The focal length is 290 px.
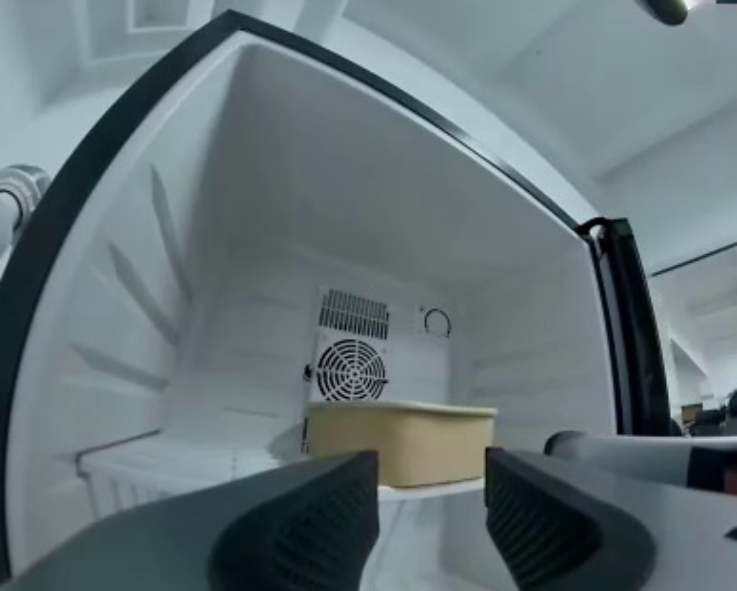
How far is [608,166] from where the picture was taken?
199.9 centimetres

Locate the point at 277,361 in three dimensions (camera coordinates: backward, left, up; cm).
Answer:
(-29.6, 9.6, -6.7)

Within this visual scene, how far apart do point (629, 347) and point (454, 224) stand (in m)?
0.222

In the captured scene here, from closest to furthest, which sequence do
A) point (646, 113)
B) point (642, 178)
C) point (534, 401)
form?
point (534, 401), point (646, 113), point (642, 178)

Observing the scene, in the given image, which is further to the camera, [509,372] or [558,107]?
[558,107]

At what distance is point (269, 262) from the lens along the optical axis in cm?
32.7

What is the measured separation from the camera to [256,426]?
0.266 m

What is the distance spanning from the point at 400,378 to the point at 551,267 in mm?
231

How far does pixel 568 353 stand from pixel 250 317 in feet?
1.113

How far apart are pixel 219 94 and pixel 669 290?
10.657 feet

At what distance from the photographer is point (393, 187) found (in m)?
0.246

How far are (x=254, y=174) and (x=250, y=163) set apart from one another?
0.014 m

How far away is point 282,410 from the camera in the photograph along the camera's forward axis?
0.281 meters

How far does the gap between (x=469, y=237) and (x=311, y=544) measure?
29.1cm

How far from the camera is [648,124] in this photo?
150.4 cm

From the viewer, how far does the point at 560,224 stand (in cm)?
25.1

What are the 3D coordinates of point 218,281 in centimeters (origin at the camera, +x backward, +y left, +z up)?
(-29.4, 15.7, 1.6)

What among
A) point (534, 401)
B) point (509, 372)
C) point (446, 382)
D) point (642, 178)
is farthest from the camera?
point (642, 178)

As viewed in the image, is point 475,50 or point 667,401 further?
point 475,50

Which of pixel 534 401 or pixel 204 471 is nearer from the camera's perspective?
pixel 204 471

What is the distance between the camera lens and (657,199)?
5.486 feet

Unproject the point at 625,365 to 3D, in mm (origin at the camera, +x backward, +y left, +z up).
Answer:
(-207, -250, -67)

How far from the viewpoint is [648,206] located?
174.9cm
